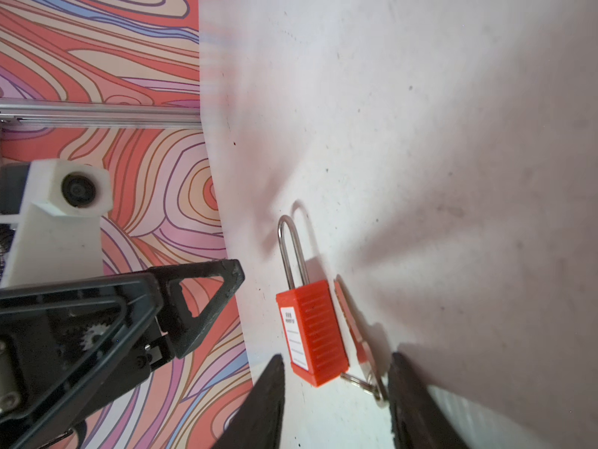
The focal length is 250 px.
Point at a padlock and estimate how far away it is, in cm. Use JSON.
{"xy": [318, 354], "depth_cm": 12.4}
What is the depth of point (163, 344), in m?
0.188
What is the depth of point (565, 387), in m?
0.050
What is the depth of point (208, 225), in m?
0.625
